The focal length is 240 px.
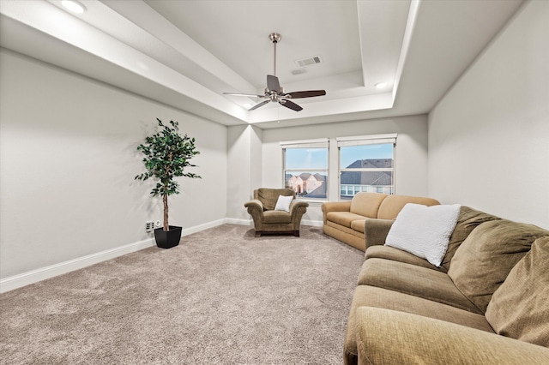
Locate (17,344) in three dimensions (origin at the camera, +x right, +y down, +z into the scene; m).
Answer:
(-1.71, 1.07, 1.57)

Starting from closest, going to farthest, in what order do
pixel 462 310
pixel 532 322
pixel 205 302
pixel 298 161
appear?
1. pixel 532 322
2. pixel 462 310
3. pixel 205 302
4. pixel 298 161

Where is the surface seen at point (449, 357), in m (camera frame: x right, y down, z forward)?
(0.47, 0.47, 0.63)

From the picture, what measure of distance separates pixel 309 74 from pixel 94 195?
3.86m

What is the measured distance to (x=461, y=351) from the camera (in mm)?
640

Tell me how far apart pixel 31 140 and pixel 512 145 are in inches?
175

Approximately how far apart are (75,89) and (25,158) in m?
0.99

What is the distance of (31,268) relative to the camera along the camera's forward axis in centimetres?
250

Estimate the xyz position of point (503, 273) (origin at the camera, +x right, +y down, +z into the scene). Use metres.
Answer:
(1.17, 0.47, 1.21)

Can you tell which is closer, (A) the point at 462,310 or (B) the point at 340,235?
(A) the point at 462,310

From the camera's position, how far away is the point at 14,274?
238cm

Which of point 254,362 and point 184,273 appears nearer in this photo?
point 254,362

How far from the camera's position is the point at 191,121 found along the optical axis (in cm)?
466

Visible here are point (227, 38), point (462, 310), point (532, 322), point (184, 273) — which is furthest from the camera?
point (227, 38)

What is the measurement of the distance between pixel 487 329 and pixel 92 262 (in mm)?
3818

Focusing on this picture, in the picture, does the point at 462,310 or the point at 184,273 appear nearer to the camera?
the point at 462,310

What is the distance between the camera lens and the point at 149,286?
240cm

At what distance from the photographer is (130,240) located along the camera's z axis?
353 centimetres

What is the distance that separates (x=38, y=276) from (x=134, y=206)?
131cm

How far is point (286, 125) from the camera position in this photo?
5566mm

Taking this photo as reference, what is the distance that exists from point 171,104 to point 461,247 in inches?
171

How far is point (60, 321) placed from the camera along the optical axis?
182 centimetres

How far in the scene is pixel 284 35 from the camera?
3.15 meters
